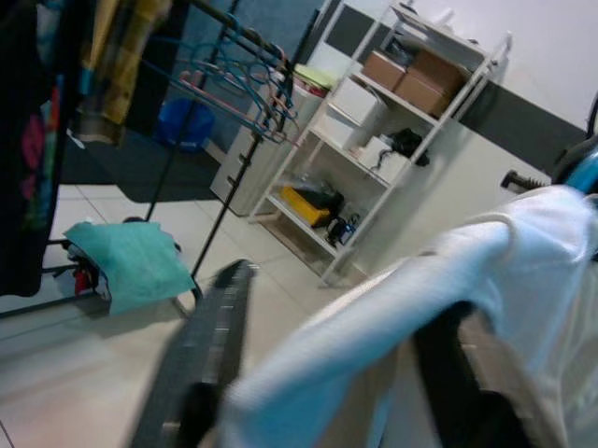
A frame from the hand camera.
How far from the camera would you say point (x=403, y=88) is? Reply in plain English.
Point (x=403, y=88) sits about 167.0 cm away.
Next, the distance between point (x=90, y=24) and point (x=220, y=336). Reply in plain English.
74.4 cm or so.
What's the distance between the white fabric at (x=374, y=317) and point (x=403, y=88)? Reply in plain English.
Roughly 176.7 cm.
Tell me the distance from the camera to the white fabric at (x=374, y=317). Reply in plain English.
Estimated at 7.0 cm.
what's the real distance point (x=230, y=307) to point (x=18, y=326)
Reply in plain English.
Roughly 109.7 cm.
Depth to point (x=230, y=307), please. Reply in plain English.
Estimated at 7.9 cm.
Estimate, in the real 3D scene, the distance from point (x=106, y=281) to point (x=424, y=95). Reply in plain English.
Roughly 141.7 cm.
